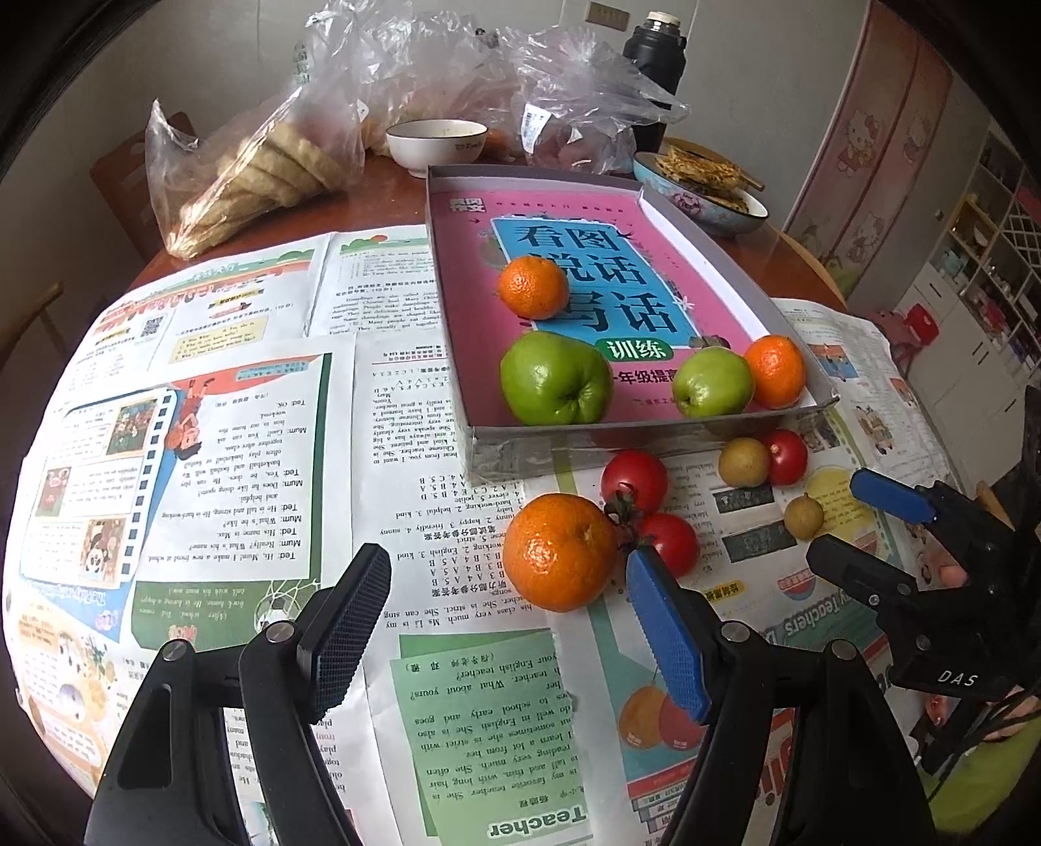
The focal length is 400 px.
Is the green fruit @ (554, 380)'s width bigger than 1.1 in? yes
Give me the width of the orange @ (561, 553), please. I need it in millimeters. about 39 mm
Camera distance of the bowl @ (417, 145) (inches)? about 12.5 in
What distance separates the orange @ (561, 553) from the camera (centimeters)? about 12.5 cm
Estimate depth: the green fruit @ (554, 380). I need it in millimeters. about 142 mm
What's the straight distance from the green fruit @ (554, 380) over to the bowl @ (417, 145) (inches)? about 13.7 in
